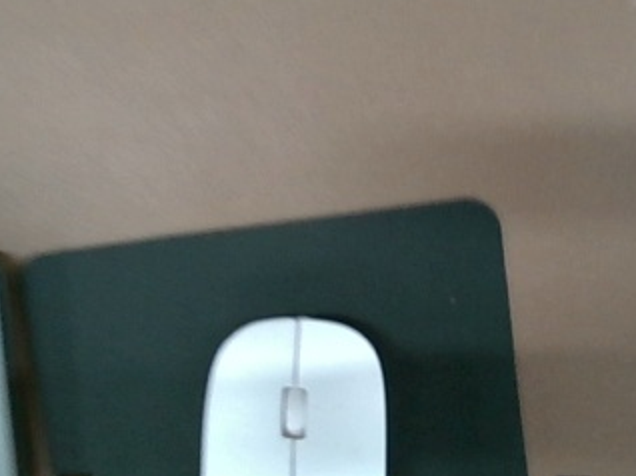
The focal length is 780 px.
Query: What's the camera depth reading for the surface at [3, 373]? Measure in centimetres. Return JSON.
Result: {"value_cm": 25.9}
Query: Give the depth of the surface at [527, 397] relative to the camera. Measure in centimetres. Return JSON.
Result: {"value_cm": 25.4}
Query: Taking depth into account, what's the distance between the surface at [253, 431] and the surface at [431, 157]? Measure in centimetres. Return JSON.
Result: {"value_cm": 10.5}
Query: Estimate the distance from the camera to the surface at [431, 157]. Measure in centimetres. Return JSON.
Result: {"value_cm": 24.7}
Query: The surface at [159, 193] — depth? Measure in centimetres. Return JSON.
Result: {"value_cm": 25.7}
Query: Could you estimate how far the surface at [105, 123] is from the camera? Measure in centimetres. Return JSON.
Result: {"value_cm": 25.6}
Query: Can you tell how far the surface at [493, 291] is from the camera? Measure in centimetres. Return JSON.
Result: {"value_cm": 24.9}
